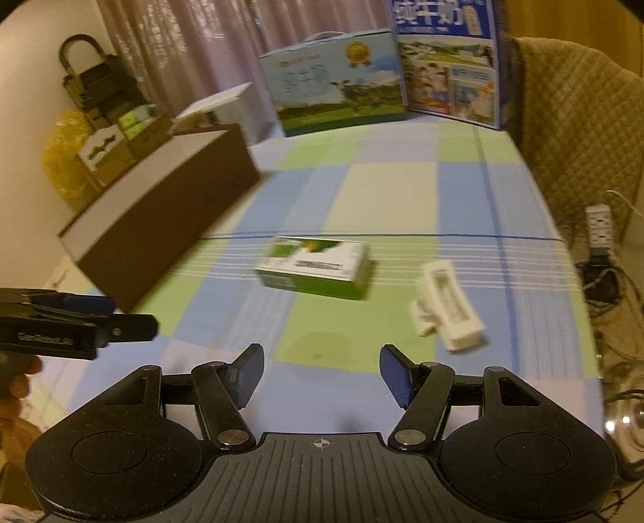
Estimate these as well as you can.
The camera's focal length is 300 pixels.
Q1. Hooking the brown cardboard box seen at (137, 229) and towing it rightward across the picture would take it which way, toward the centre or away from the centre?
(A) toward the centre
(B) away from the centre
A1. (A) toward the centre

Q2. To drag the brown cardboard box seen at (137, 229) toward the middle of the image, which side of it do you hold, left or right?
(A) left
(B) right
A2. (B) right

